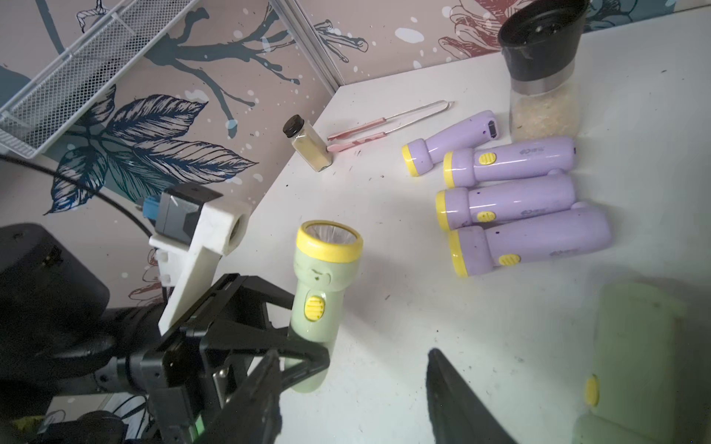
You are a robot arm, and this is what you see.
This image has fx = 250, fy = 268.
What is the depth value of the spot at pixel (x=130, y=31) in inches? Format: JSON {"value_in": 16.6}
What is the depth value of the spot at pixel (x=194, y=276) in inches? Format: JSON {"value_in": 6.4}
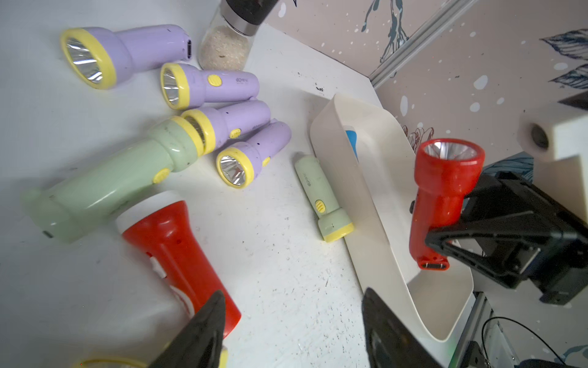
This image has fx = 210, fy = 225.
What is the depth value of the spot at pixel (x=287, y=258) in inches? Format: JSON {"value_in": 10.1}
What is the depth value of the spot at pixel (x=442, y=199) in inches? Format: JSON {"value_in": 6.8}
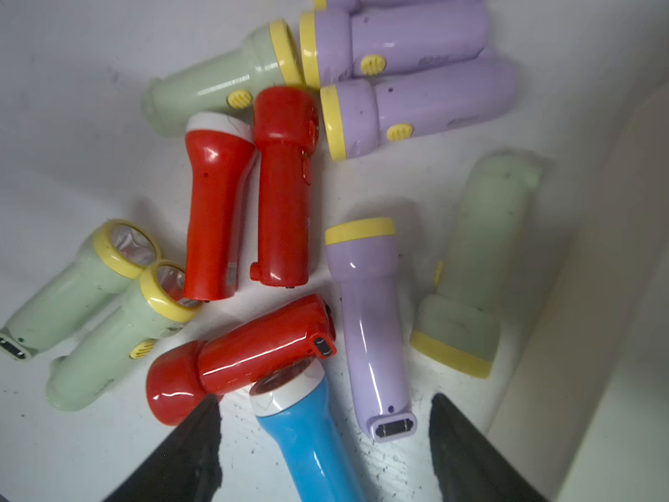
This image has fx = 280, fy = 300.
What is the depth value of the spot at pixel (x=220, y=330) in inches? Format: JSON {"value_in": 8.5}
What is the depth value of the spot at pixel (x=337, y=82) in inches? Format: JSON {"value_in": 7.7}
